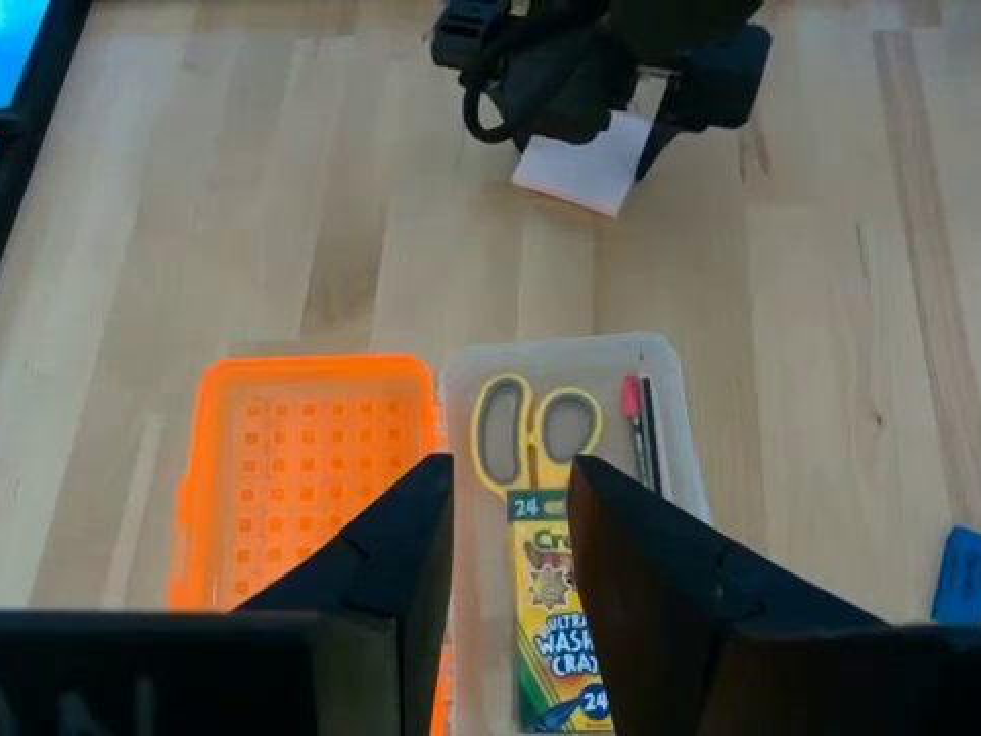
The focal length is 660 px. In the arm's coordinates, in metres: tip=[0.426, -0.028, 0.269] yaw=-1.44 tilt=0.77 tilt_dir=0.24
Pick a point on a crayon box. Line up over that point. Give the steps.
Crayon box: pixel (556, 612)
Spot straight below the gripper: (531, 607)
Offset right in the image ≈ 0.012 m
Offset up in the image ≈ -0.003 m
Image right, in the arm's axes = (cos(yaw), sin(yaw)) = (cos(-1.44), sin(-1.44)) = (0.130, -0.991)
Image up, in the arm's axes = (-sin(yaw), cos(yaw)) = (0.991, 0.130)
Move = offset right × image right + offset up × image up = 0.012 × (0.130, -0.991) + (-0.003) × (0.991, 0.130) = (-0.001, -0.012) m
New position = tip + move = (0.426, -0.028) + (-0.001, -0.012) = (0.425, -0.040) m
Distance to move = √((-0.001)² + (-0.012)²) = 0.012 m
Lined up to begin with (within 0.02 m)? 0.012 < 0.02, so yes
